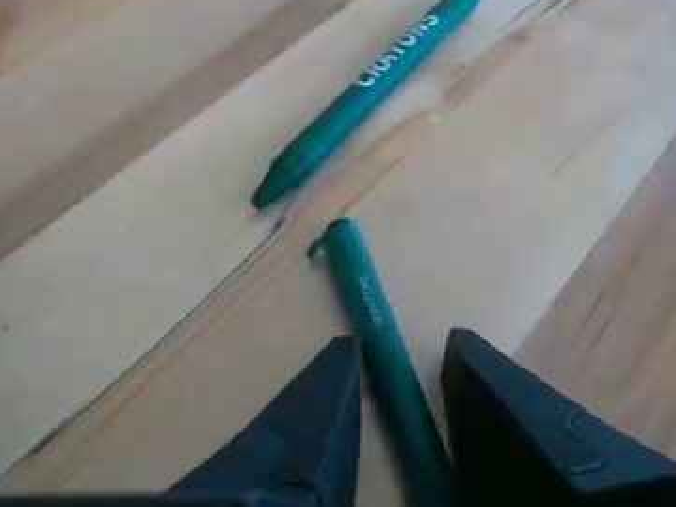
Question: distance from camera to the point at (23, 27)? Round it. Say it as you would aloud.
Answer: thirteen centimetres

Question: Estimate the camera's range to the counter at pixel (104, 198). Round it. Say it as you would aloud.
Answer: eleven centimetres

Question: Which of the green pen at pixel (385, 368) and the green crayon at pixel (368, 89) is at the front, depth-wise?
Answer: the green pen

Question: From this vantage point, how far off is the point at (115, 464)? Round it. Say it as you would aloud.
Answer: nine centimetres

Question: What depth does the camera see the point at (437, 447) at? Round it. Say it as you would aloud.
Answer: nine centimetres

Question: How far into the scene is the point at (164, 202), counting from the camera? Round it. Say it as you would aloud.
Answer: eleven centimetres

